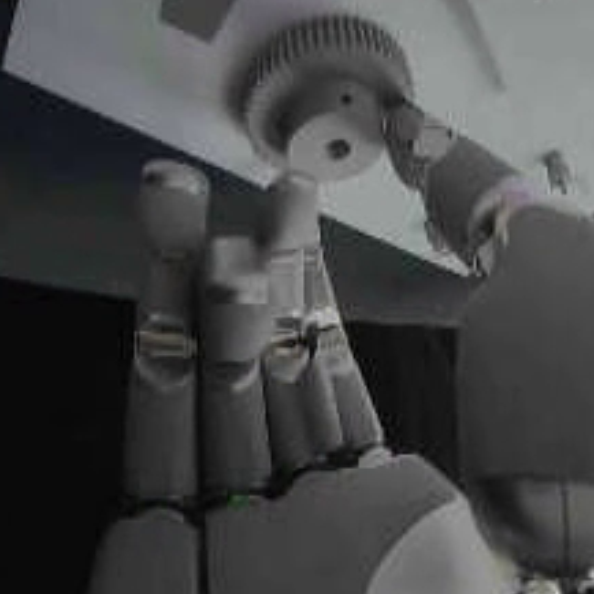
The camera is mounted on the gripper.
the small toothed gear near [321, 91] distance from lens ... 0.104 meters.
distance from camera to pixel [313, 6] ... 0.091 meters.
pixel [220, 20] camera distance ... 0.067 meters.
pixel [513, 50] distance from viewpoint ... 0.095 meters.
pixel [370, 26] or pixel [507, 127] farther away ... Pixel [507, 127].
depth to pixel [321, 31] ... 0.093 meters.
